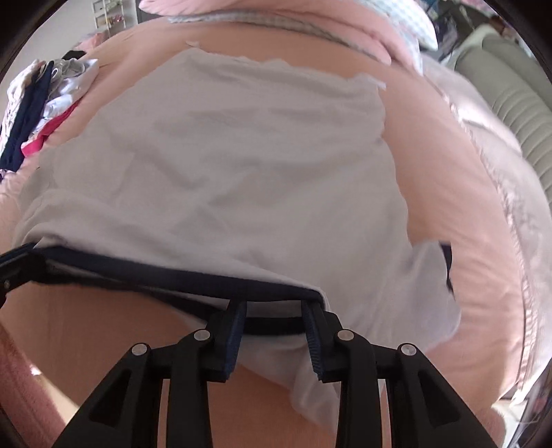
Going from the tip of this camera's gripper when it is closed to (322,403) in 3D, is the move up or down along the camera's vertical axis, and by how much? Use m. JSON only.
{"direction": "down", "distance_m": 0.066}

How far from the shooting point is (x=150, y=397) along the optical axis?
4.7 cm

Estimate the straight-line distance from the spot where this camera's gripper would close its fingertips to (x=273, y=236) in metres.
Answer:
0.04

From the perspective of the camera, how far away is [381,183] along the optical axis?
0.17 m

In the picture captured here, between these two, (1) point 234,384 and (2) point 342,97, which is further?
(2) point 342,97

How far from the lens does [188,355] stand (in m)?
0.06

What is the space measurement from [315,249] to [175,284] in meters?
0.09

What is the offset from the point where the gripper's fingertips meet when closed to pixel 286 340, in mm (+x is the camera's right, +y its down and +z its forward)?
(5, 24, -12)

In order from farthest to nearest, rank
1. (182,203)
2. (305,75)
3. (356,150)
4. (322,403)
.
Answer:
(305,75) → (356,150) → (182,203) → (322,403)

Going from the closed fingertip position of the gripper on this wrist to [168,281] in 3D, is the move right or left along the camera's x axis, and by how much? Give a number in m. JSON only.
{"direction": "left", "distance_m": 0.059}

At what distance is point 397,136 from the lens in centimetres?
21.9

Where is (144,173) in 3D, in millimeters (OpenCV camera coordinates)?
(-115, -57, 155)

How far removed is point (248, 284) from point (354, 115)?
0.724 ft

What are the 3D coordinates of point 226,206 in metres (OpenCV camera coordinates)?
(-0.035, -0.023, 0.147)

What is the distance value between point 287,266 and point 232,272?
0.04 metres

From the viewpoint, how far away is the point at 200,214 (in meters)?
0.14

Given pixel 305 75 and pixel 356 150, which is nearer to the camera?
pixel 356 150

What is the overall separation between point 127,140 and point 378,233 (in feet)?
0.84

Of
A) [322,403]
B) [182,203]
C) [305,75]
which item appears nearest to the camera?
[322,403]

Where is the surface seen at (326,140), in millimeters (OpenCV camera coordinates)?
(48, -92, 182)

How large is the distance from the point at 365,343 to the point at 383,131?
0.25 m

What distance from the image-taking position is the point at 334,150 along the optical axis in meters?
0.18

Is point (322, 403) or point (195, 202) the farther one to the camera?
point (195, 202)

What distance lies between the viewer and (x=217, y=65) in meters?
0.23

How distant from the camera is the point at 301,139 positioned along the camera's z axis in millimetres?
179

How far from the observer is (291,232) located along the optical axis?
0.470ft

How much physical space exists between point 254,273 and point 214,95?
21.7 centimetres
